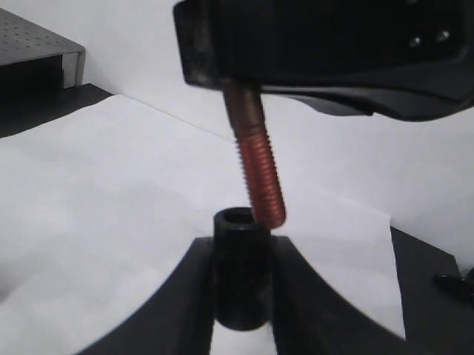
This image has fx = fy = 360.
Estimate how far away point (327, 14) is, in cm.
8.7
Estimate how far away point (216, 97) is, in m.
0.637
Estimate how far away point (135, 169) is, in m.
0.535
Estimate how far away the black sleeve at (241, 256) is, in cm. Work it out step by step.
Actual size ≈ 3.7 cm
Opposite edges: (241, 207), (241, 330)
Apparent size = 330 − 207 = 123 px
Depth = focal length × actual size / apparent size = 360 × 3.7 / 123 = 10.8 cm
